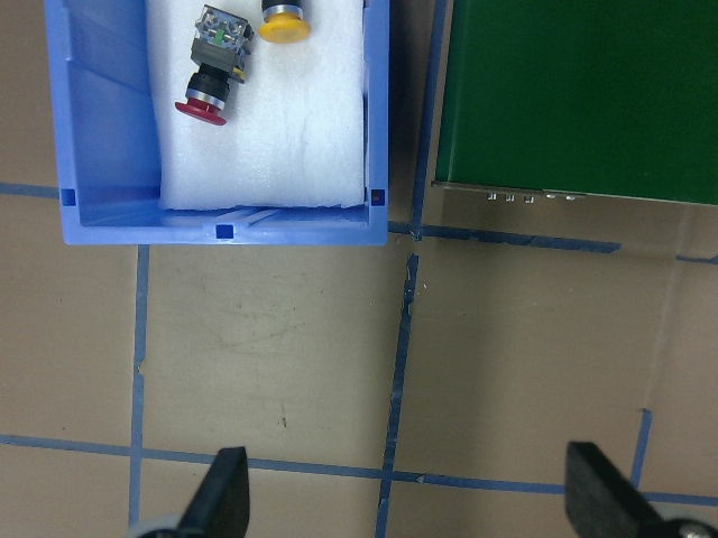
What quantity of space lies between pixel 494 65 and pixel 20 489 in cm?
56.3

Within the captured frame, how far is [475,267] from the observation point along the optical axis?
1.518ft

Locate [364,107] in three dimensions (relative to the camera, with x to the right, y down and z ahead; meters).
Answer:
(-0.003, -0.122, 0.391)

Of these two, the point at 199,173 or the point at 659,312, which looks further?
the point at 659,312

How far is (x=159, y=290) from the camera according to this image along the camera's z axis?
0.463 metres

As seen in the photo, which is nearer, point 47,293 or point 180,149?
point 180,149

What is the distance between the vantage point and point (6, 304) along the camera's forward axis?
46.4 centimetres

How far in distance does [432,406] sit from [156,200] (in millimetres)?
300

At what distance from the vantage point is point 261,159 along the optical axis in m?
0.412

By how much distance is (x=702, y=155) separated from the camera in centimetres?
37.8

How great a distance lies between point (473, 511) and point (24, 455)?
430 mm

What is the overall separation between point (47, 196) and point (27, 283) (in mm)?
80

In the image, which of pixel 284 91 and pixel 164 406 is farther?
pixel 164 406

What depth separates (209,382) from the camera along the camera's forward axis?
1.567ft

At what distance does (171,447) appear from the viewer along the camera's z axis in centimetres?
48.7

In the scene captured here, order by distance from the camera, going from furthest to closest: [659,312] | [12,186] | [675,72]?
[659,312] > [12,186] > [675,72]

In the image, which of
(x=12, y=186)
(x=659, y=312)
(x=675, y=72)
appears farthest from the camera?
(x=659, y=312)

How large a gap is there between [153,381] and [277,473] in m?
0.144

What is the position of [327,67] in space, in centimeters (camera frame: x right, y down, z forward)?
(-3.1, -15.6, 40.1)

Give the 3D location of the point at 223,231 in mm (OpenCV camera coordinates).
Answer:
(-88, -23, 318)

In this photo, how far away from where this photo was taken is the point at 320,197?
0.418 m

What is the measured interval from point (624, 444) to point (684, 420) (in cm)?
6.4

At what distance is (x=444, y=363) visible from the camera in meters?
0.477
